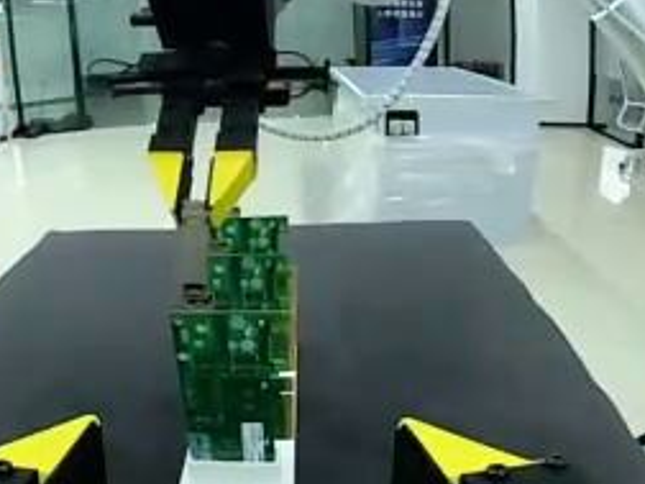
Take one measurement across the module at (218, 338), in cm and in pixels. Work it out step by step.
Real size ≈ 6.9 cm
Opposite edges: (175, 338), (295, 338)
Size in pixels = 295 - 175 = 120 px
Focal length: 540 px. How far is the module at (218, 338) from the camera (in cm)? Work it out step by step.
Depth = focal length · real size / size in pixels = 540 · 6.9 / 120 = 31.1 cm
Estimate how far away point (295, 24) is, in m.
5.058
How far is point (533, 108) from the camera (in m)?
2.331
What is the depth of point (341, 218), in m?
2.891
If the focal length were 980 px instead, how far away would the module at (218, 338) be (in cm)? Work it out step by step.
Depth = focal length · real size / size in pixels = 980 · 6.9 / 120 = 56.4 cm
